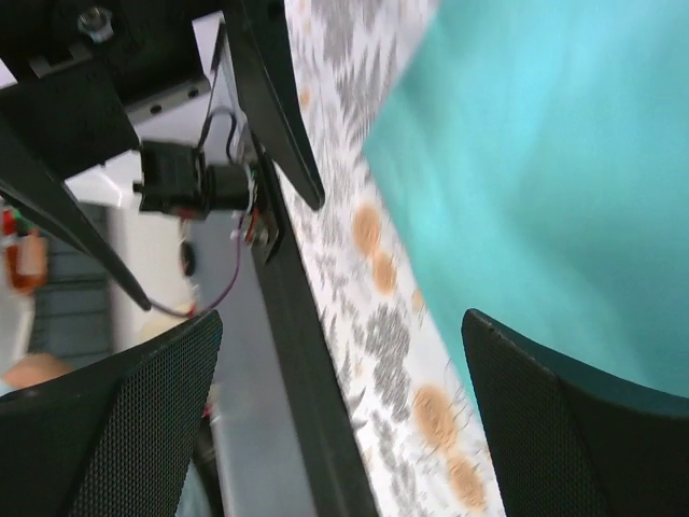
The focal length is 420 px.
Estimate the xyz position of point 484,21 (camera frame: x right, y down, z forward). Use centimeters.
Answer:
(7.0, -12.1, 21.0)

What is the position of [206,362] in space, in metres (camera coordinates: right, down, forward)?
(-0.043, 0.031, 0.131)

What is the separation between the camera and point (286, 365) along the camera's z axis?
495 mm

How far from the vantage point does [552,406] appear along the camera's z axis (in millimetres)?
84

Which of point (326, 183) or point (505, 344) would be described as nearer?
point (505, 344)

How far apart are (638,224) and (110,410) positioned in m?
0.174

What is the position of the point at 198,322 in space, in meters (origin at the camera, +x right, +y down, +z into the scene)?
(-0.044, 0.018, 0.127)

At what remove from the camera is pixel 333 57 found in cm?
37.2

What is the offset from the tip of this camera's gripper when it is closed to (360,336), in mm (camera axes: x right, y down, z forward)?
(14, 42, 202)

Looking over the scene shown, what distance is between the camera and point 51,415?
63 mm

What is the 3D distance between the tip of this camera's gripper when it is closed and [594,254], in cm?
10.5

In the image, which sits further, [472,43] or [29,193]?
[472,43]

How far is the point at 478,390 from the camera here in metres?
0.132

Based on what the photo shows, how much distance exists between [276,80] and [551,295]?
0.151 m

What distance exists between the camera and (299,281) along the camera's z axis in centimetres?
45.5

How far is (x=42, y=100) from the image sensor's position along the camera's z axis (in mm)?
158

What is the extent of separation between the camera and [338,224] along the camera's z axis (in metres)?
0.376

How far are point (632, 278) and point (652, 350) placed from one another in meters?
0.026

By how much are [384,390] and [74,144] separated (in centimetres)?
25.3

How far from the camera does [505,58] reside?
201mm

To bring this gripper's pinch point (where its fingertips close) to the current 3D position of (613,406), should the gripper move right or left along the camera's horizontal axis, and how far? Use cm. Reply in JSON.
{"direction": "right", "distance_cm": 4.4}

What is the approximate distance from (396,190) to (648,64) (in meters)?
0.145

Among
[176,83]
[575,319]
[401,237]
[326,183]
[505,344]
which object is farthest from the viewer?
[326,183]

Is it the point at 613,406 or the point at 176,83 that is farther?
the point at 176,83

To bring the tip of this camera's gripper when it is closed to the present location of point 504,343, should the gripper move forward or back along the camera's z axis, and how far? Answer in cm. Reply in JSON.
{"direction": "back", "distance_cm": 3.9}

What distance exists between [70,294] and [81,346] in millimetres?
283

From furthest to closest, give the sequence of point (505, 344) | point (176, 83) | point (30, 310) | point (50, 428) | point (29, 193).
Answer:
point (30, 310)
point (176, 83)
point (29, 193)
point (505, 344)
point (50, 428)
